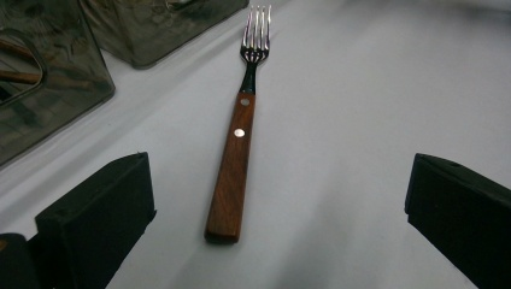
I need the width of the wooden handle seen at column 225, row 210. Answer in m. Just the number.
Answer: 0.014
